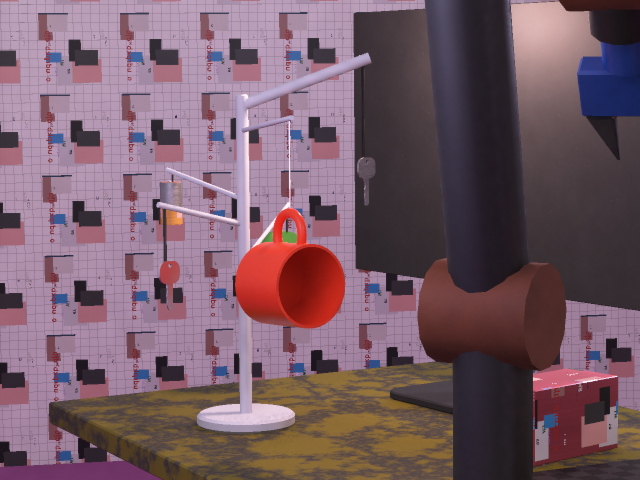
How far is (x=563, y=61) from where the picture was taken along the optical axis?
193.9cm

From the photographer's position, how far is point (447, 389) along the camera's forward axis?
2.122 m

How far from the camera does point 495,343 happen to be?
1.413 m

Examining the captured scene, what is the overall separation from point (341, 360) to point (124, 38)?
117.1 cm

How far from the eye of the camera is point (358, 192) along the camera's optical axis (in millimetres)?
2280

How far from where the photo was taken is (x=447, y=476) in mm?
1708

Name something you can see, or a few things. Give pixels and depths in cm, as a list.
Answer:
- battery [171, 197]: 199.7 cm

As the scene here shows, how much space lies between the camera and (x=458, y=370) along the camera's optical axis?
1.446 meters

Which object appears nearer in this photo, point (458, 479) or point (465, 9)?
point (465, 9)

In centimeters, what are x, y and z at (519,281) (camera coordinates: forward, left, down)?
(140.8, -16.4, 3.4)

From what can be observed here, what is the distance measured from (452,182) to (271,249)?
1.342ft

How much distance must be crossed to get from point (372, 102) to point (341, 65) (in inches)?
12.47

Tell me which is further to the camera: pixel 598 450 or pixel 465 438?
pixel 598 450

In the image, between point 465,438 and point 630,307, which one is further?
point 630,307

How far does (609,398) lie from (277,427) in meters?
0.376

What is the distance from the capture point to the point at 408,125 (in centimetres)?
218.1

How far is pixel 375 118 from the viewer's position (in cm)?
223.8

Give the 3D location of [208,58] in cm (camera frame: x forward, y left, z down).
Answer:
(505.6, 33.0, -53.7)
